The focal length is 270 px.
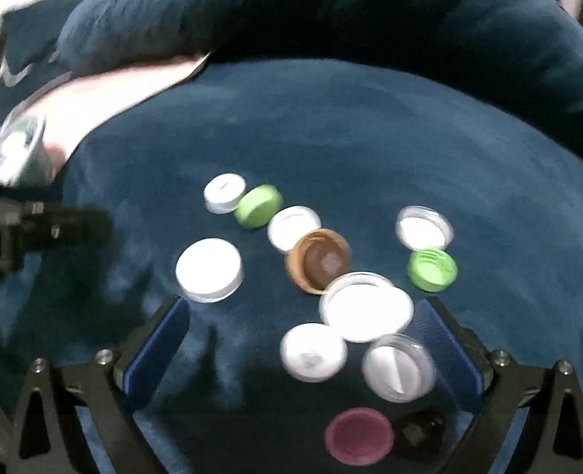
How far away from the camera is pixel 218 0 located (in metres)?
0.30

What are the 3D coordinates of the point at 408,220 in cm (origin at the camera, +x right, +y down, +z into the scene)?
(9.1, -1.3, 19.8)

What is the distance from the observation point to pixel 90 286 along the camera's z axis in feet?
0.57

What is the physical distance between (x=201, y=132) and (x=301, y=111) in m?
0.12

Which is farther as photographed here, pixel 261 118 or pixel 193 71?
pixel 193 71

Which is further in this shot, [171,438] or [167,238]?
[167,238]

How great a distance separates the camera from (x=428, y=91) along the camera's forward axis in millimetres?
338

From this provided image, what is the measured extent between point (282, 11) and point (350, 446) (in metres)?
0.51

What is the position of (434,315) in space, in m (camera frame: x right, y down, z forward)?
(0.056, 0.031, 0.093)

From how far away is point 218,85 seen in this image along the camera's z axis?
36.6 centimetres

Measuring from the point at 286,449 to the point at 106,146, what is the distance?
0.36 m

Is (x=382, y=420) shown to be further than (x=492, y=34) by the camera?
No

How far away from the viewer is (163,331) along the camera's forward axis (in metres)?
0.09

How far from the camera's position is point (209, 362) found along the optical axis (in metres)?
0.14

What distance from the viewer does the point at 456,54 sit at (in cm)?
29.1

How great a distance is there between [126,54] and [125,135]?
359mm

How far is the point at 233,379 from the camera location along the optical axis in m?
0.14

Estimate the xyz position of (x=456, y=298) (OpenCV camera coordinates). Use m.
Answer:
(0.113, 0.044, 0.160)

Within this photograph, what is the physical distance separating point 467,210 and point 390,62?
1.034ft

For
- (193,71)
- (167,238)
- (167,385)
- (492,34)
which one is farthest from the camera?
(193,71)

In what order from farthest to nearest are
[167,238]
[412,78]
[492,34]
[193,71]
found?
[193,71], [412,78], [492,34], [167,238]

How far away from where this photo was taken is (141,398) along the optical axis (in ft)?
0.22

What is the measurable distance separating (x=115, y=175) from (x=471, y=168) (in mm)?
384
